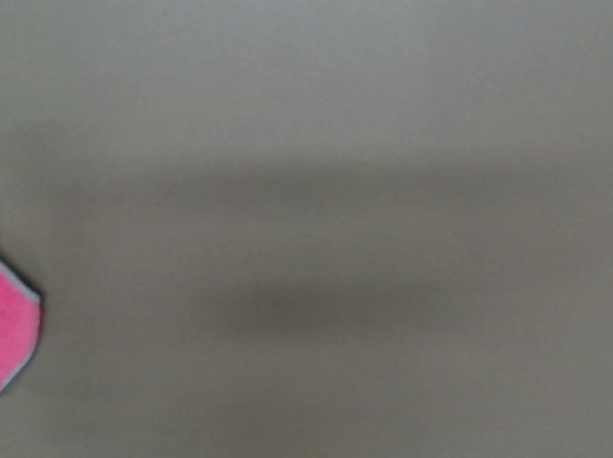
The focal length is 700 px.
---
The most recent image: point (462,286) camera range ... 52.3 centimetres
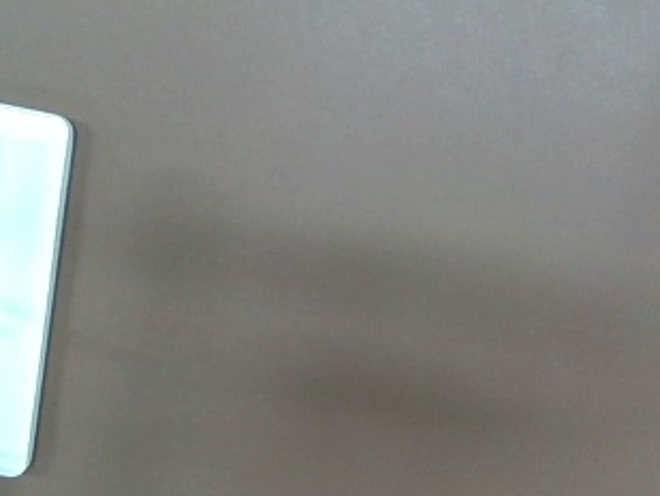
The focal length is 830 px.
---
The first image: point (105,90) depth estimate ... 49.2 centimetres
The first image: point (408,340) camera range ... 53.7 centimetres
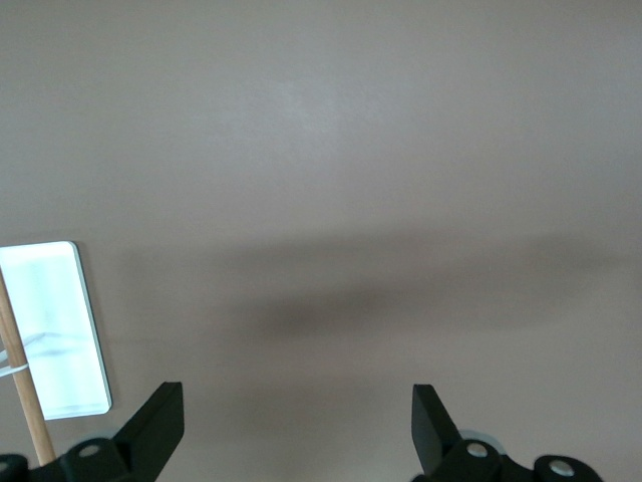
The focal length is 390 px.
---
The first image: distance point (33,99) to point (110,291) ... 15.0 centimetres
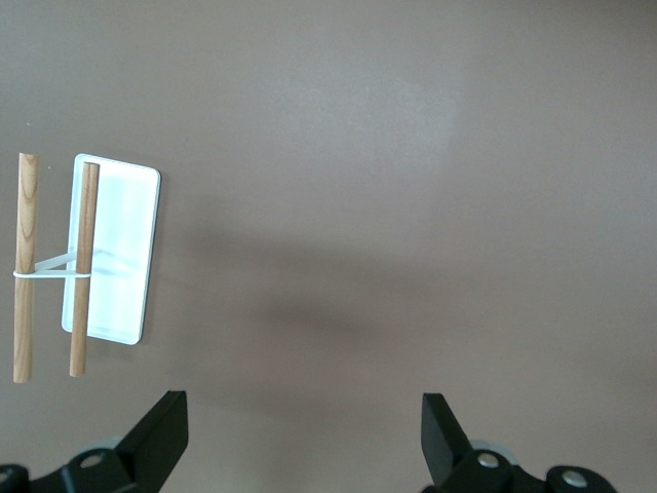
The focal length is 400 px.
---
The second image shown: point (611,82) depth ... 47.7 centimetres
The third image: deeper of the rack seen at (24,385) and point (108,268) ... point (108,268)
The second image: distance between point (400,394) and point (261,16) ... 24.9 centimetres
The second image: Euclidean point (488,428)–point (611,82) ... 23.0 centimetres
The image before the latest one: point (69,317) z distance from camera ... 49.8 centimetres
